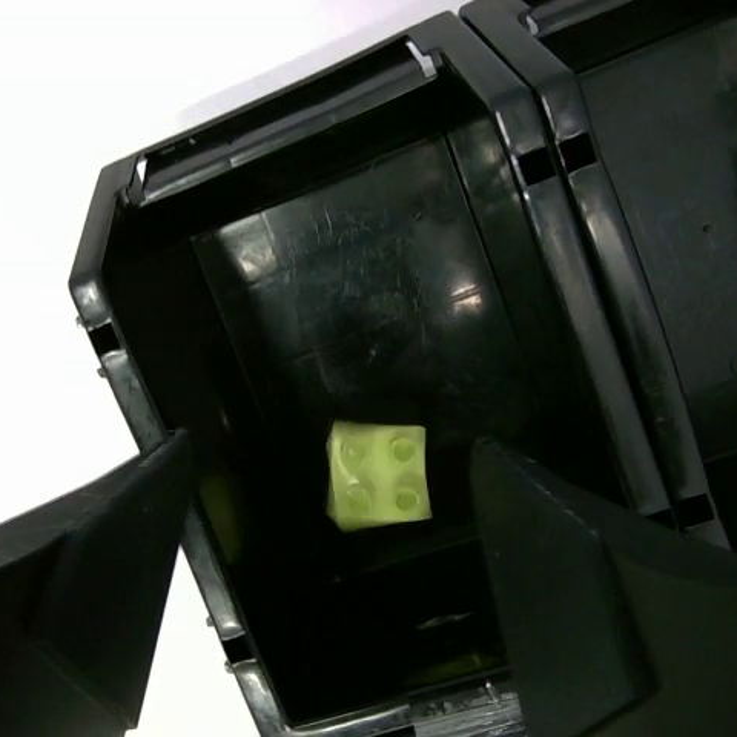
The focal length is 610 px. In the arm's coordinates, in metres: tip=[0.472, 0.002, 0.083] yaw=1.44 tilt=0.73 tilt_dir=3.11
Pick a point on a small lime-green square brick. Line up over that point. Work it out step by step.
Small lime-green square brick: at (376, 464)
Spot straight below the gripper: (352, 396)
Gap right in the image ≈ 0.010 m
Gap up in the image ≈ -0.021 m
Image right, in the arm's axes = (cos(yaw), sin(yaw)) = (cos(1.44), sin(1.44)) = (0.130, 0.991)
Image up, in the arm's axes = (-sin(yaw), cos(yaw)) = (-0.991, 0.130)
Move = gap right × image right + gap up × image up = 0.010 × (0.130, 0.991) + (-0.021) × (-0.991, 0.130) = (0.022, 0.007) m
Goal = tip + move = (0.472, 0.002) + (0.022, 0.007) = (0.494, 0.009) m
Distance to move = √(0.022² + 0.007²) = 0.023 m
Lined up already (within 0.02 m)? 0.023 ≥ 0.02, so no
